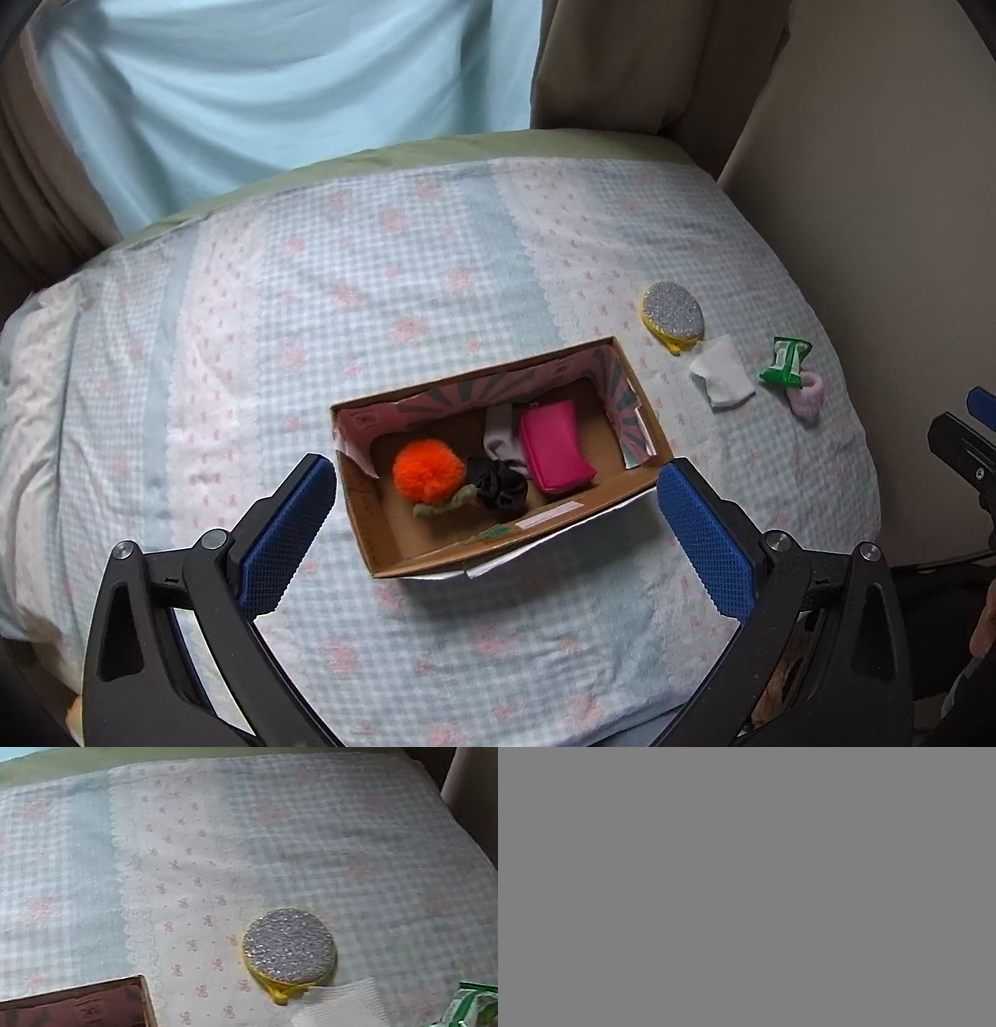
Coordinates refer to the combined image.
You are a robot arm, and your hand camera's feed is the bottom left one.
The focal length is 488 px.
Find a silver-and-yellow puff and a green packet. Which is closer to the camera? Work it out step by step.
Silver-and-yellow puff: pixel (289, 947), depth ≈ 55.8 cm
Green packet: pixel (464, 1019), depth ≈ 46.1 cm
Depths: 46.1 < 55.8
Closer to the camera: green packet
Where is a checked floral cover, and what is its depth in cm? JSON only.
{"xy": [23, 897], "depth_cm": 61.8}
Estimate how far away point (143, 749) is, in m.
0.780
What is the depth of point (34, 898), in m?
0.617
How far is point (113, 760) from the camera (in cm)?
76.5
